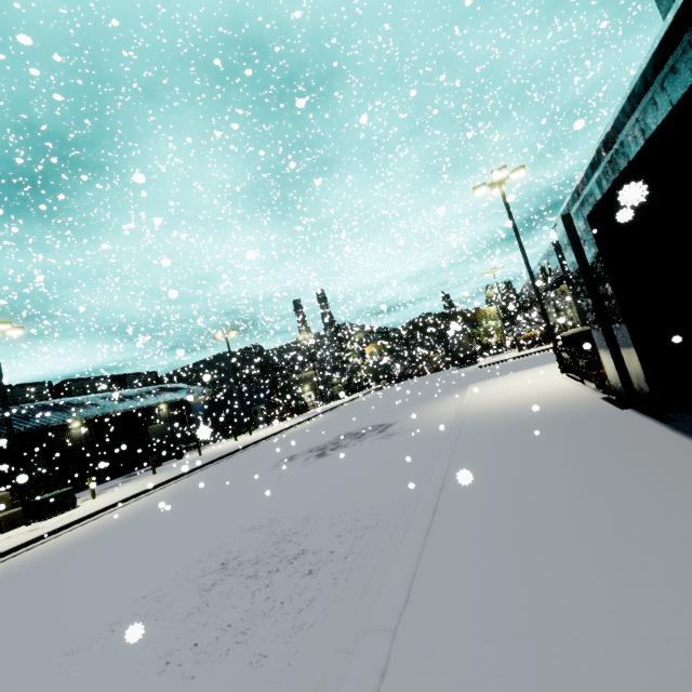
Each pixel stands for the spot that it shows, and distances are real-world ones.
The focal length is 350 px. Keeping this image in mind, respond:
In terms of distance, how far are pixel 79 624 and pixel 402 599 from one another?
232 inches

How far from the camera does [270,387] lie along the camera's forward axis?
4831 cm

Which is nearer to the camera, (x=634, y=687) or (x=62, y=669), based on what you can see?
(x=634, y=687)

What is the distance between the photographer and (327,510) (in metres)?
7.80

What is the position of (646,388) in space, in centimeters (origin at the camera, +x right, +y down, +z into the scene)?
(646, 92, 745)

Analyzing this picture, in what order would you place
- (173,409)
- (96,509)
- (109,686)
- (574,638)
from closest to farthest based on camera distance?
(574,638) < (109,686) < (96,509) < (173,409)

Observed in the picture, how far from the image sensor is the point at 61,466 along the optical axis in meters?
31.0

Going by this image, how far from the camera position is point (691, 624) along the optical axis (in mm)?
2543

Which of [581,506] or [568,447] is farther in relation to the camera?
[568,447]

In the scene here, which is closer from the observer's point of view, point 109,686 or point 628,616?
point 628,616

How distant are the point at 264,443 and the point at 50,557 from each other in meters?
14.2

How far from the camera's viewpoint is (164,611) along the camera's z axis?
544 cm

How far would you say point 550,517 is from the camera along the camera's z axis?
446cm

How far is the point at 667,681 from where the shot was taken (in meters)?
2.21

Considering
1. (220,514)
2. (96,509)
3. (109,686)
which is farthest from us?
(96,509)

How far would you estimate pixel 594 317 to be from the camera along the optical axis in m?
8.59

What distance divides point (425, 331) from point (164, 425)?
141 ft

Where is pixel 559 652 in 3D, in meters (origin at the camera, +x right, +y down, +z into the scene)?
(1.62, 2.33, 2.63)

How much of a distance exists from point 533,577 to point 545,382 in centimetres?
1318

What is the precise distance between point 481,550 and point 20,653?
7282mm

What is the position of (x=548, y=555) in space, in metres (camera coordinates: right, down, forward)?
(2.19, 2.26, 3.74)

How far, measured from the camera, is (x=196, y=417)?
44.9 m

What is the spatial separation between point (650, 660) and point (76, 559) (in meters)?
12.6
